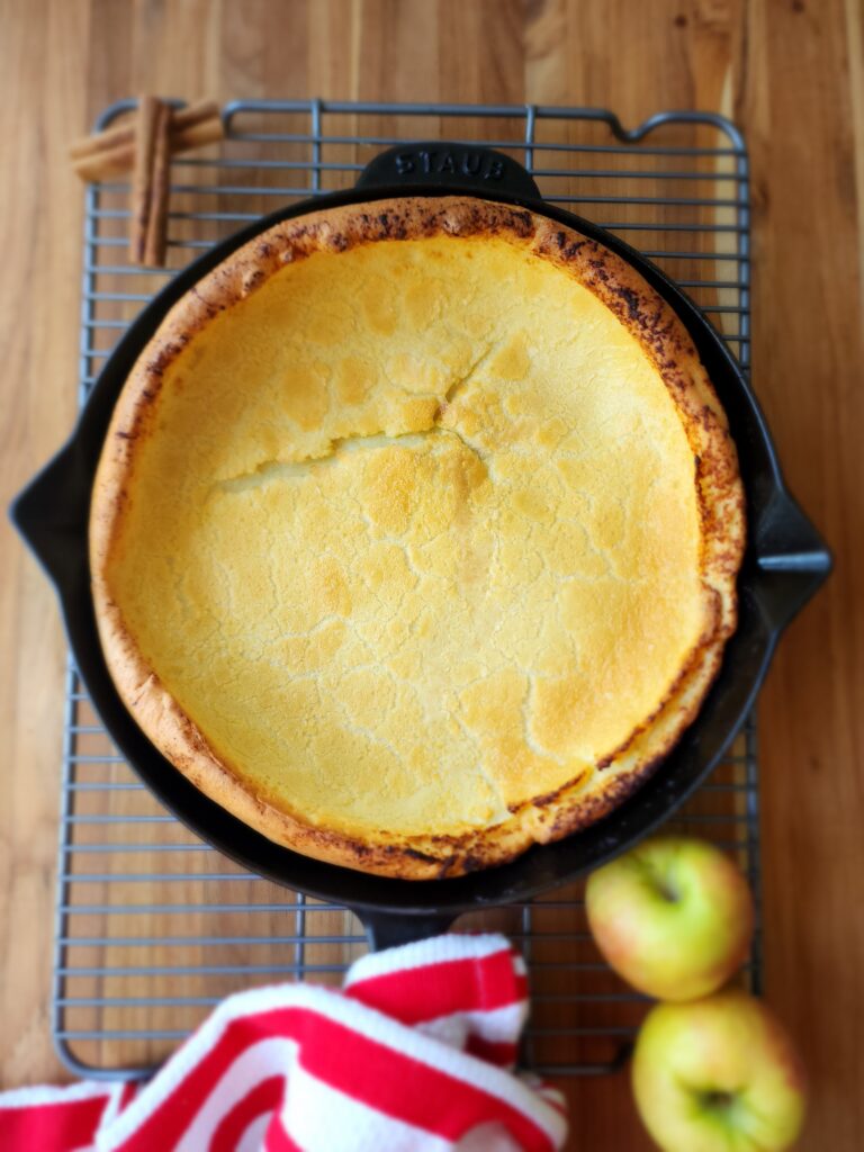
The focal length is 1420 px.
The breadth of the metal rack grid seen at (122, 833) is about 14 inches.
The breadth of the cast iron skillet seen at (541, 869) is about 12 inches.
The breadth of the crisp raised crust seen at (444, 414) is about 10 inches.
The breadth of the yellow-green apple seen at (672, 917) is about 3 inches.
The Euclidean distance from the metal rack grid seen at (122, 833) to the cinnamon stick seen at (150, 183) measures 12 inches.
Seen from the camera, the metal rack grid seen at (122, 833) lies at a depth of 26 inches.
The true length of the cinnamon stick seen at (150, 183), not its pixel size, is 3 inches.
